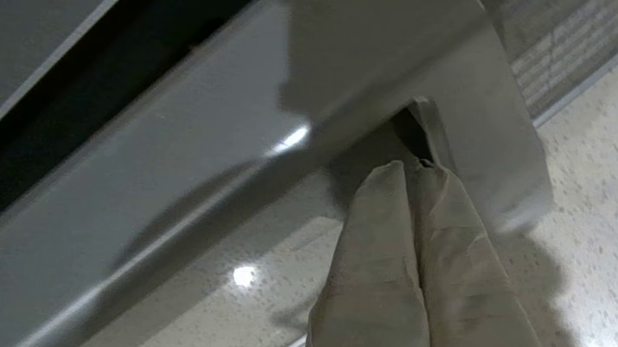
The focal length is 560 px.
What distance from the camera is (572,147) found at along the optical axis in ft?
1.153

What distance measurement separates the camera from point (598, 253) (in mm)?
334

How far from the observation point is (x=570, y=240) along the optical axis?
34.2 centimetres

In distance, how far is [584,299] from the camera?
1.091ft

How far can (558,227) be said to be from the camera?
346 mm

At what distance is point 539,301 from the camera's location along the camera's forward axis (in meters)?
0.342

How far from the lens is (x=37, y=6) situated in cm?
13.4

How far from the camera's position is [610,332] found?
324mm

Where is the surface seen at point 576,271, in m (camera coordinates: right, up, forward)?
(0.169, -0.062, 0.337)

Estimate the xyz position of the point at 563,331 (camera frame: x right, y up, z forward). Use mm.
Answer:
(160, -100, 334)

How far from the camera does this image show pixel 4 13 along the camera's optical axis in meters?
0.138
